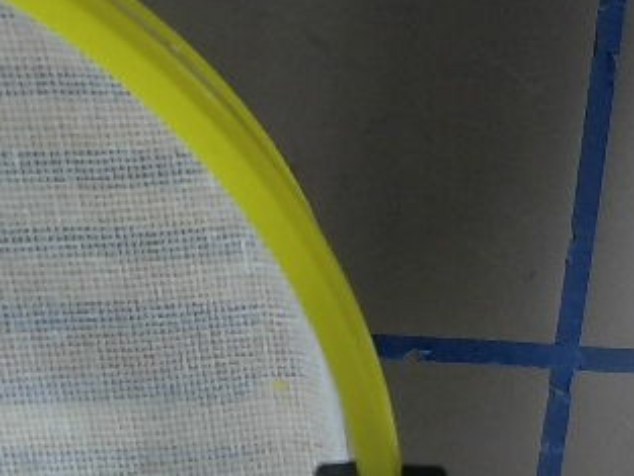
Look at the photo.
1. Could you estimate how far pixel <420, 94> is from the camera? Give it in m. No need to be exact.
Its depth is about 0.34 m.
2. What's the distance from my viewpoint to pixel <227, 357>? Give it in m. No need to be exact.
Close to 0.17 m.
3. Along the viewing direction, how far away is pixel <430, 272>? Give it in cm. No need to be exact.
36 cm or so.
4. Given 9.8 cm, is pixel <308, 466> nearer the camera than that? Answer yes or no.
No.
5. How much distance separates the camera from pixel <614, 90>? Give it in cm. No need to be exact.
The camera is 35 cm from pixel <614, 90>.
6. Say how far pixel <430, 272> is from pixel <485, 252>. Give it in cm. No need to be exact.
Somewhere around 2 cm.
